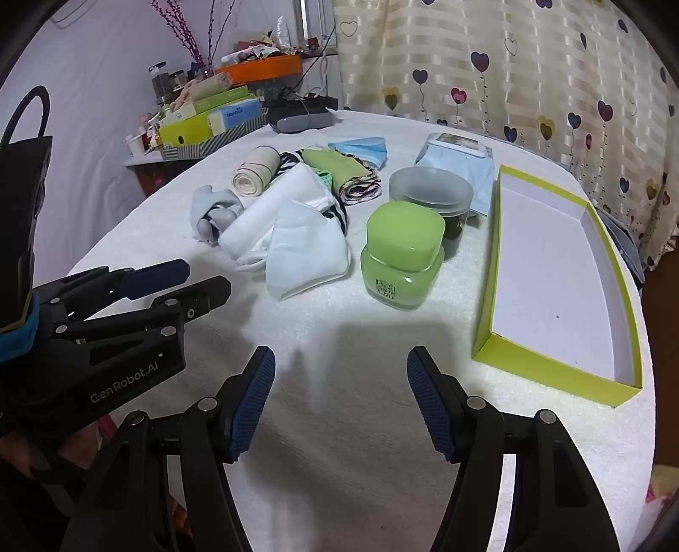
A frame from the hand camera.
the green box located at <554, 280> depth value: 18.5 centimeters
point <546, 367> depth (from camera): 11.5 centimeters
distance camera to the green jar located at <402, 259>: 15.0 centimeters
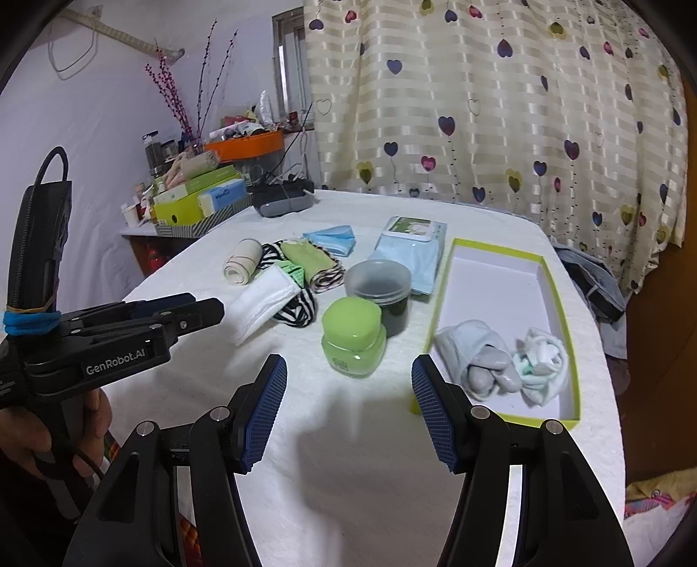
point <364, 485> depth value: 16.0 centimeters
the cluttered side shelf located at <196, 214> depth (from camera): 64.7 centimeters
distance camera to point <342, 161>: 75.3 centimeters
